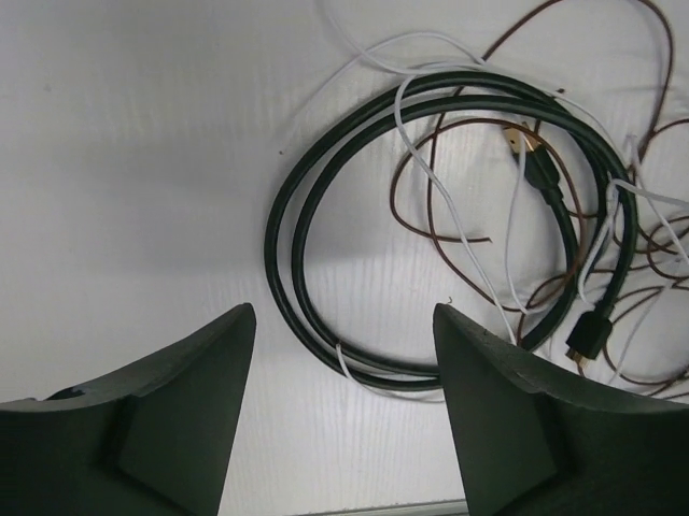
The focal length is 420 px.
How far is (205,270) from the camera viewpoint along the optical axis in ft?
0.61

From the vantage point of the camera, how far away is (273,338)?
201mm

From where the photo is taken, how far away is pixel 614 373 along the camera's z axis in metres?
0.23

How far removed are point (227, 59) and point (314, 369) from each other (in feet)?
0.47

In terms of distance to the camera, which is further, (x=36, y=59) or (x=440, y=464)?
(x=440, y=464)

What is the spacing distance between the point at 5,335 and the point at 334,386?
15.1 centimetres

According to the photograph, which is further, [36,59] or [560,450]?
[36,59]

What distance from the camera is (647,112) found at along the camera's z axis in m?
0.18

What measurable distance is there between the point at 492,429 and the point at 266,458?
0.17 m

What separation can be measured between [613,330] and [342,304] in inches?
5.78

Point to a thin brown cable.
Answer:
(393, 198)

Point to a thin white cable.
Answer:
[444, 194]

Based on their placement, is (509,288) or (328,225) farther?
(509,288)

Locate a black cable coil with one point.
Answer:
(397, 374)

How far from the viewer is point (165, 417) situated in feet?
0.26

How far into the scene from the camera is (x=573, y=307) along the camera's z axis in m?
0.21

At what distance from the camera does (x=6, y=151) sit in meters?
0.16

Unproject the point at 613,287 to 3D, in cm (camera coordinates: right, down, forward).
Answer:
(12.8, 1.1, 20.2)

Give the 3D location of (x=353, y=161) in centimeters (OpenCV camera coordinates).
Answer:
(0.3, -4.3, 17.5)

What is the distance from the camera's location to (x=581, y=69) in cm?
17.3
